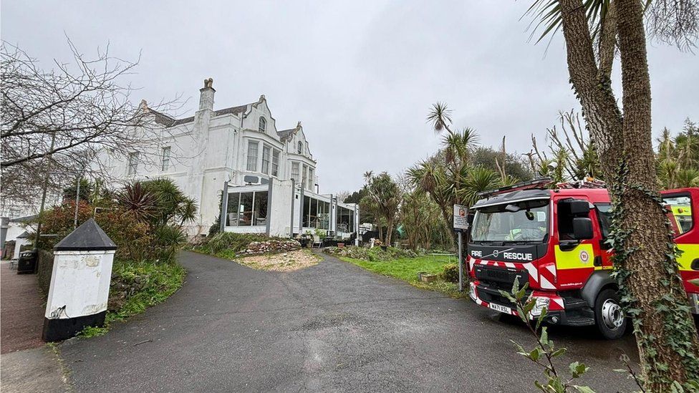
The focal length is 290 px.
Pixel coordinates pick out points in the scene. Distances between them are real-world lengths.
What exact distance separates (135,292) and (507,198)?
818 centimetres

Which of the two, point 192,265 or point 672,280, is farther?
point 192,265

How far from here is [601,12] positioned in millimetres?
4008

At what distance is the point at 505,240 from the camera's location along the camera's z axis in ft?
17.9

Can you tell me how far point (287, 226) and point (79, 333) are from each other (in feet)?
44.0

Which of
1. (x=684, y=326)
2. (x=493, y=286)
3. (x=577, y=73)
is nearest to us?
(x=684, y=326)

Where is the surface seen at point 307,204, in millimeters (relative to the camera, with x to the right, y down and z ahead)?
(-2951, 555, 20750)

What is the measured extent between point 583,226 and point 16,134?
761 centimetres

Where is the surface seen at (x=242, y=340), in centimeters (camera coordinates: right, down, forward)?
(-168, 225, 461)

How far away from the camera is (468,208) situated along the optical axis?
26.1 ft

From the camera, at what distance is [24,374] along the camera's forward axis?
3463 millimetres

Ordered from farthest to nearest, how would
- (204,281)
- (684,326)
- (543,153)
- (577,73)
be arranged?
1. (543,153)
2. (204,281)
3. (577,73)
4. (684,326)

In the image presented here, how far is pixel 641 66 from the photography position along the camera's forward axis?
235 centimetres

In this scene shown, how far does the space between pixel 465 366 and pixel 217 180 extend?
18.8m

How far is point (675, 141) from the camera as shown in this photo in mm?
15539

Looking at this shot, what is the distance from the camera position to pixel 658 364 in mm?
1875

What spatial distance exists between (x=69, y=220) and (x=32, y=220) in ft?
24.2

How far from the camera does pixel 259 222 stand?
1752cm

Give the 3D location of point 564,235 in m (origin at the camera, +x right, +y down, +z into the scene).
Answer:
(3.53, 0.65, 4.83)

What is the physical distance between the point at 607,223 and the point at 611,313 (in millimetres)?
1494

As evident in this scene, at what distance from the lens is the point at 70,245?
4.55 meters

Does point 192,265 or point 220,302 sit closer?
point 220,302

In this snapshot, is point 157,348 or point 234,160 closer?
point 157,348
